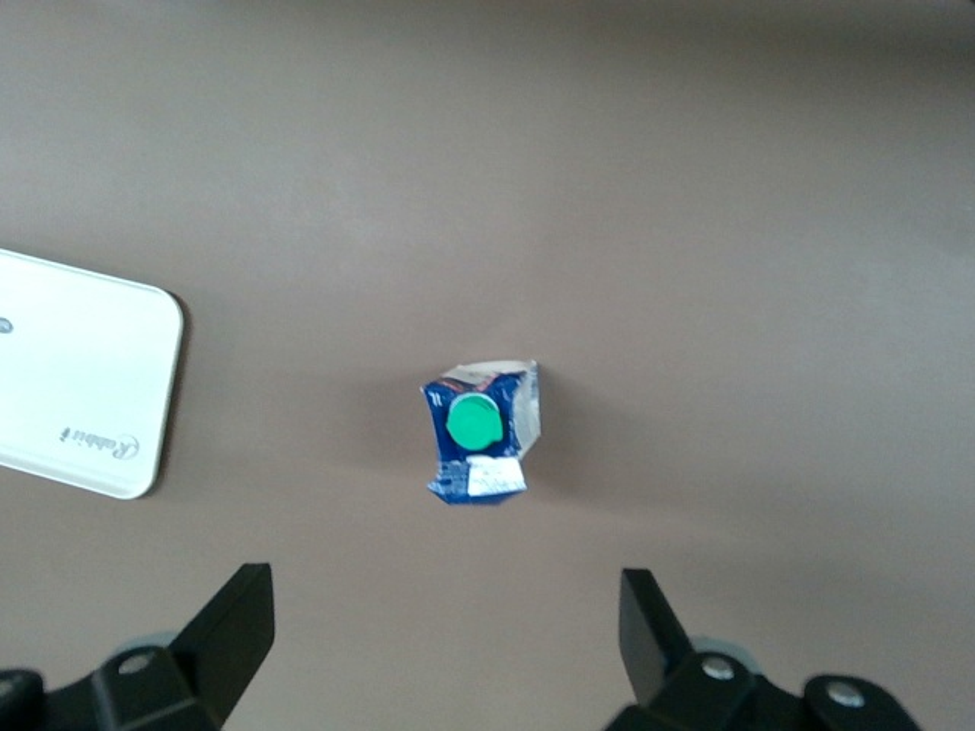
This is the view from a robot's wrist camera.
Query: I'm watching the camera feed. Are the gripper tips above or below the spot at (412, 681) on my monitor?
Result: above
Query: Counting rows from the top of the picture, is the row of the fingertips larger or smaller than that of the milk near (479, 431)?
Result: larger
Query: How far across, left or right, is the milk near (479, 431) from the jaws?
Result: 0.5 cm to the right
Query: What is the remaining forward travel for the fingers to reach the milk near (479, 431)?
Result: 19.5 cm
